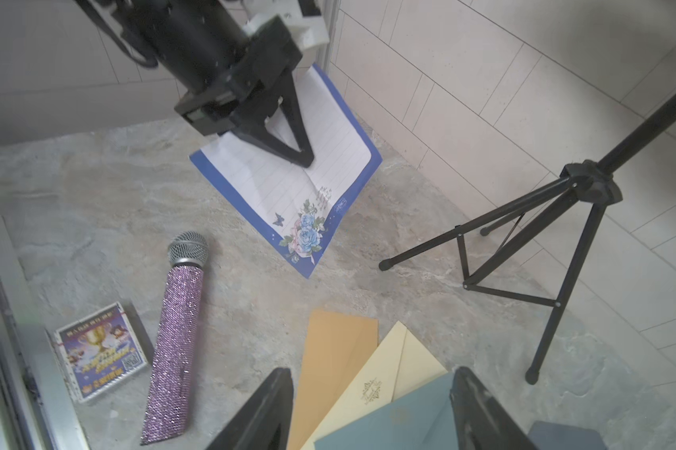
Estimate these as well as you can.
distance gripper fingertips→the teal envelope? 35.1 cm
